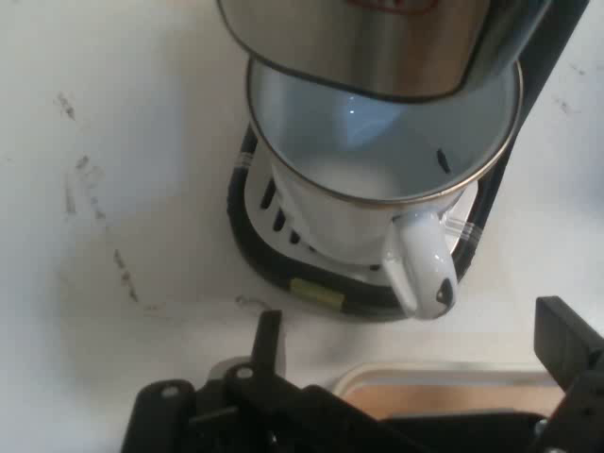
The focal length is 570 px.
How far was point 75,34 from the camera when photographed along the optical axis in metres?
0.311

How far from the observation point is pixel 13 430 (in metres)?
0.239

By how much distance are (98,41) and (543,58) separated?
223 mm

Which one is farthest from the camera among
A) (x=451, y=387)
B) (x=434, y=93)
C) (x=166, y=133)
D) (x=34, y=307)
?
(x=166, y=133)

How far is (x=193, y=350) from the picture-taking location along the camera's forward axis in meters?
0.250

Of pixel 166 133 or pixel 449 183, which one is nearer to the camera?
pixel 449 183

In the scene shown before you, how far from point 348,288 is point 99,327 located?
11.1 cm

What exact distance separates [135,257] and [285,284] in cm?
7.3

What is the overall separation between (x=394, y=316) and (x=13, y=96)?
0.222m

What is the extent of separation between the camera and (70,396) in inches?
9.59

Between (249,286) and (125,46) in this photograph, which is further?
(125,46)

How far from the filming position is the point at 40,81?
0.986 ft

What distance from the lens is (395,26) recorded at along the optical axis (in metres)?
0.108

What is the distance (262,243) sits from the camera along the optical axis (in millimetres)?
248

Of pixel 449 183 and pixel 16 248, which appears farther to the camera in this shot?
pixel 16 248

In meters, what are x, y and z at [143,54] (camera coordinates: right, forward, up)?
(-0.084, 0.306, 0.091)

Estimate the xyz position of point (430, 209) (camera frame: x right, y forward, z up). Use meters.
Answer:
(0.040, 0.179, 0.005)

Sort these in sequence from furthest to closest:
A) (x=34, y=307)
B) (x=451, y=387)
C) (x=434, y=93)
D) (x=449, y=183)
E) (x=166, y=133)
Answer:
1. (x=166, y=133)
2. (x=34, y=307)
3. (x=451, y=387)
4. (x=449, y=183)
5. (x=434, y=93)

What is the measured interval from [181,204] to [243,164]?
38 mm

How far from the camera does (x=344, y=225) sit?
19.1 cm

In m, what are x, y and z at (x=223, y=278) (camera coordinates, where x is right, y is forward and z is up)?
(-0.036, 0.262, -0.024)

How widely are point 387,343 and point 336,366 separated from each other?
0.025 m

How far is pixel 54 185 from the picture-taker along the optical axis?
0.915ft
